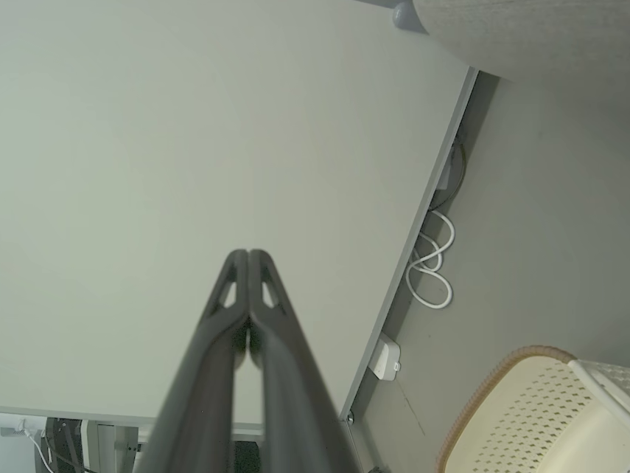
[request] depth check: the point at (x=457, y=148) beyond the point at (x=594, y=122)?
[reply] Yes.
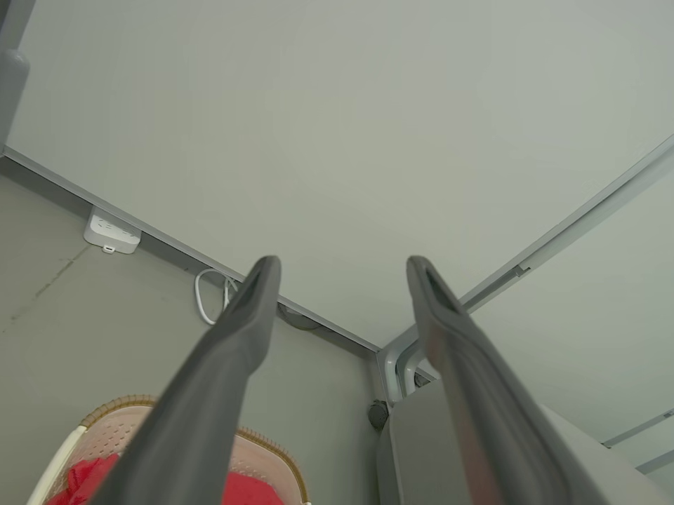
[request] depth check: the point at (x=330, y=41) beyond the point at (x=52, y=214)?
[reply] No.
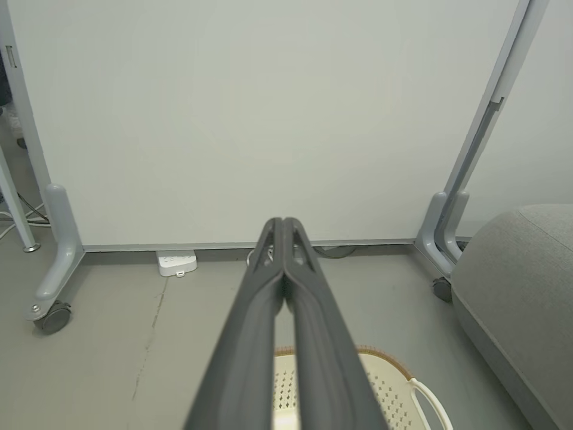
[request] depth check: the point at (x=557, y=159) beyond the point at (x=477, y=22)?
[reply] Yes.
